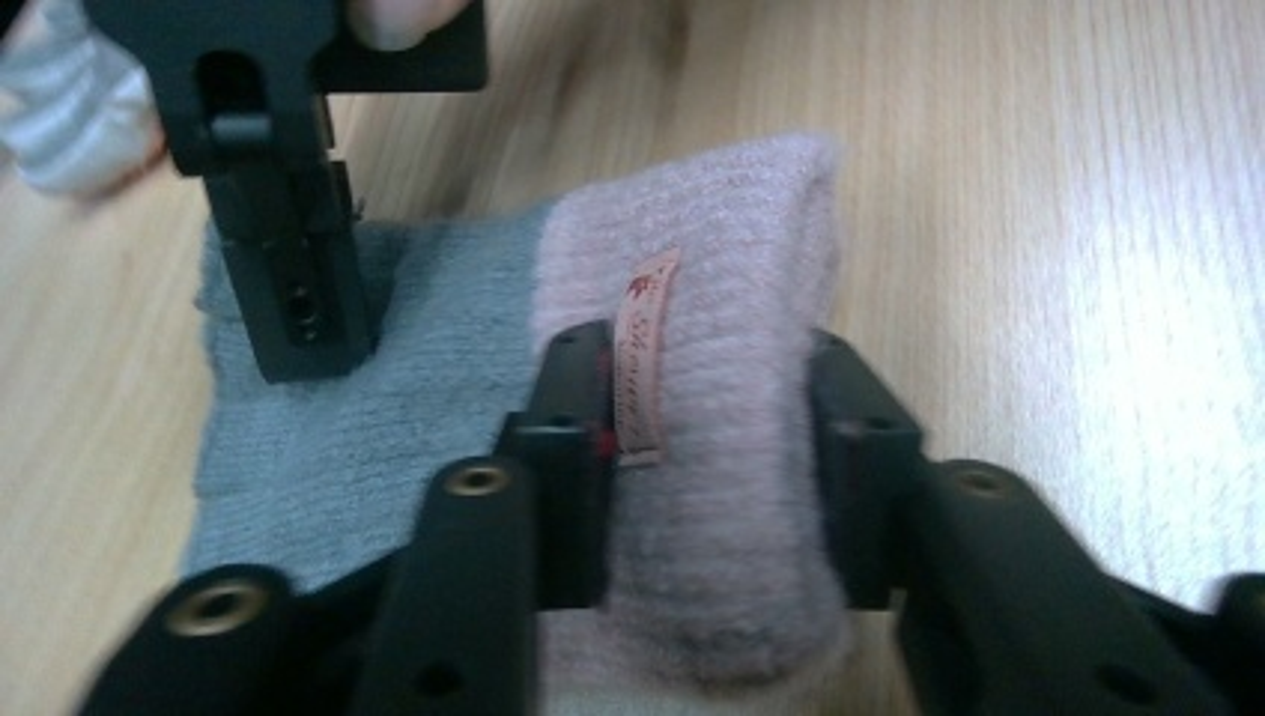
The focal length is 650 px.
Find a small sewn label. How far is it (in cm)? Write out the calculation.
Pixel: (642, 350)
Endpoints: (633, 465), (649, 259)
Size in the image = √((649 - 633)² + (465 - 259)²) = 207 px
Real size ≈ 3.3 cm
Depth = focal length × real size / size in the image = 650 × 3.3 / 207 = 10.4 cm
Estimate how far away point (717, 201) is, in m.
0.104
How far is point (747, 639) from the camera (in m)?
0.083
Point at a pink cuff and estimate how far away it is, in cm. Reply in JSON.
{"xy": [729, 299], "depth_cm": 9.3}
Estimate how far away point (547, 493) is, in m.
0.077
